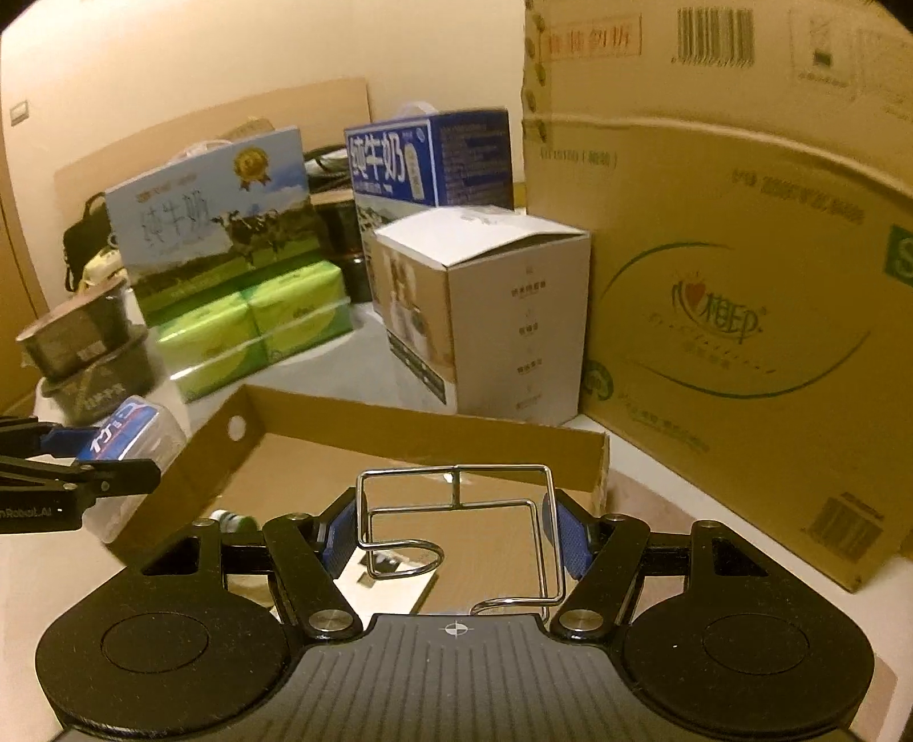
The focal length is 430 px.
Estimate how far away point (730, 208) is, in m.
0.201
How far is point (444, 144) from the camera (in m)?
0.337
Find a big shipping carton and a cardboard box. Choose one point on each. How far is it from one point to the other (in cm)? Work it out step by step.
Big shipping carton: pixel (730, 153), depth ≈ 18.2 cm
Cardboard box: pixel (480, 289), depth ≈ 27.4 cm
Difference in the image plane ≈ 16.2 cm
Depth difference = 27.4 - 18.2 = 9.2 cm
Straight-line distance = √(difference in the image plane² + depth difference²) = √(16.2² + 9.2²) = 18.6 cm
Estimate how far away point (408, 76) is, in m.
1.235
